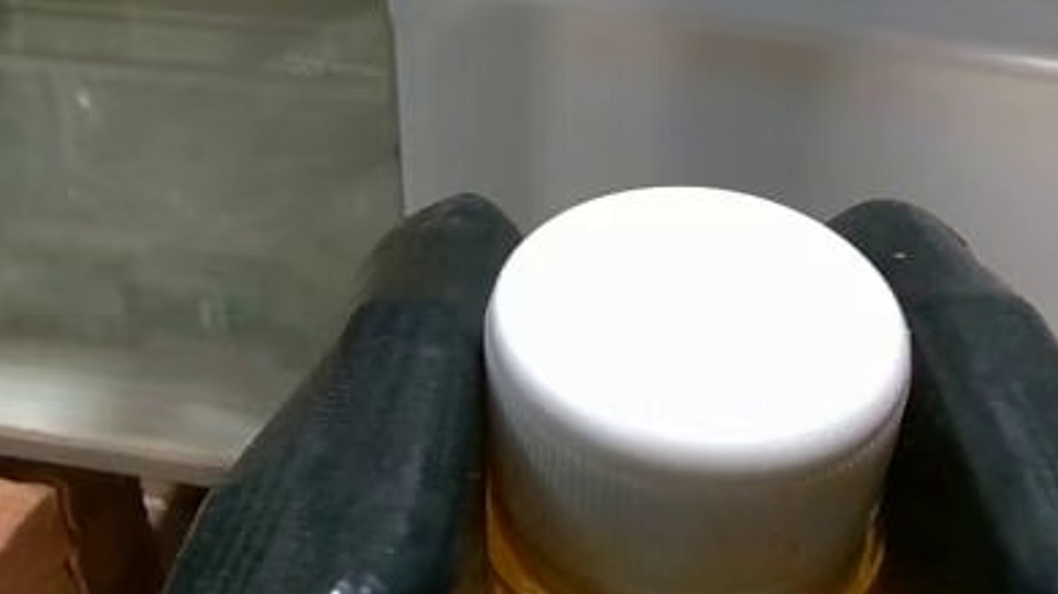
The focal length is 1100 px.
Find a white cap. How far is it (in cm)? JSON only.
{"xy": [701, 348], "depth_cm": 6.9}
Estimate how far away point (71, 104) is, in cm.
67.5
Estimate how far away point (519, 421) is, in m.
0.068
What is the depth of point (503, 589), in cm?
7.5
